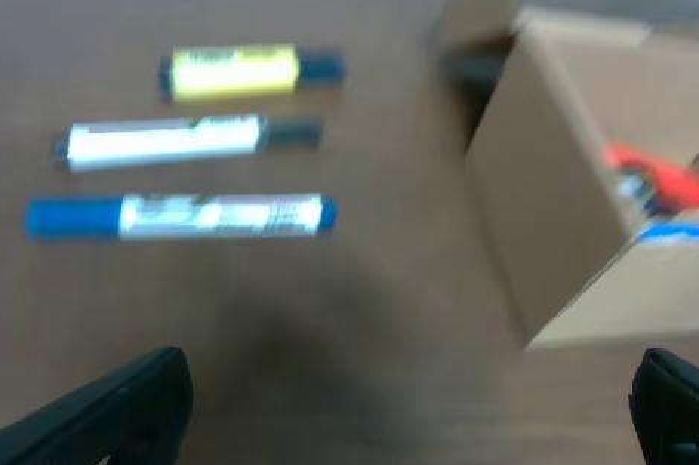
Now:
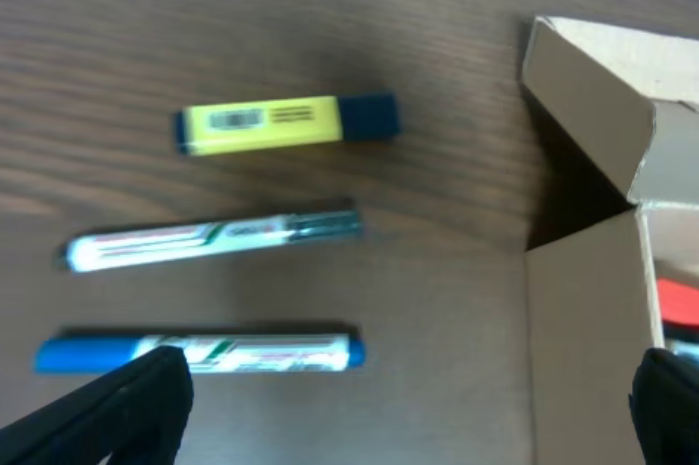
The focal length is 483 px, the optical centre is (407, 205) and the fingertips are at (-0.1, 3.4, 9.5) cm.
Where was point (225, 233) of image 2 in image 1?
[207, 121]
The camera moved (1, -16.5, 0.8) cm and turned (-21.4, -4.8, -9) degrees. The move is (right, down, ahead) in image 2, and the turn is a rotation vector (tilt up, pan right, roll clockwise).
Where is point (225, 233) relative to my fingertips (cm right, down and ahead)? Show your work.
Same point in image 1: (207, 121)
Lens distortion: small
Corrected for the turn = (207, 121) rotated by (21.4, 4.8, 9) degrees = (258, -115)
Parallax in y = -115 − 233 = -348 px
Pixels from centre = -115 − 205 = -320 px
Depth = (focal length × move down − pixels from centre × move ahead) ÷ parallax = (483 × (-16.5) − (-320) × 0.8) ÷ (-348) = (-7969.5 − (-256)) ÷ (-348) = -7713.5 ÷ (-348) = 22.2 cm
Right of the camera = (x − centre x) × depth ÷ focal length = (225 − 407) × 22.2 ÷ 483 = -8.4 cm
Down from the camera = (y − centre y) × depth ÷ focal length = (233 − 205) × 22.2 ÷ 483 = 1.3 cm
From the fingertips = (right, down, depth) − fingertips = (-8.4, 1.3, 22.2) − (-0.1, 3.4, 9.5) = (-8.3, -2.1, 12.7) cm
Between the fingers? no
